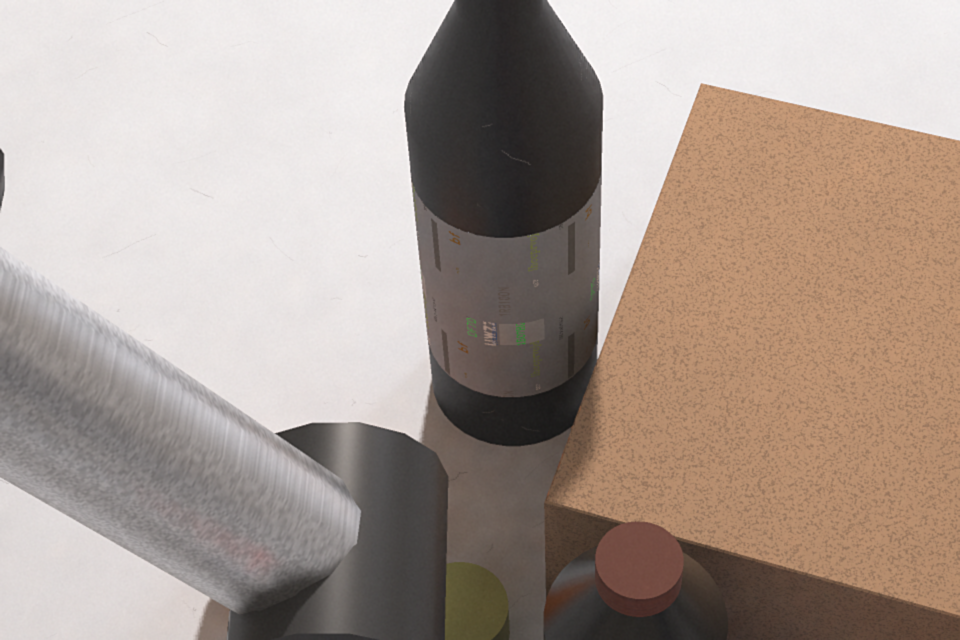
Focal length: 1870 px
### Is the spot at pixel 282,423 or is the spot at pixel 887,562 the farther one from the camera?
spot at pixel 282,423

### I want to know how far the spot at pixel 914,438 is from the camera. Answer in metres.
0.738

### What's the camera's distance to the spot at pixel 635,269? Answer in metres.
0.792

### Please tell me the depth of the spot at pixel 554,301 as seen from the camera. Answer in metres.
0.759

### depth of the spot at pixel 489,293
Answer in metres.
0.748

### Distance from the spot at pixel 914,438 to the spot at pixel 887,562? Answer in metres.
0.058

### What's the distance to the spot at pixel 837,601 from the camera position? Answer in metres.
0.712

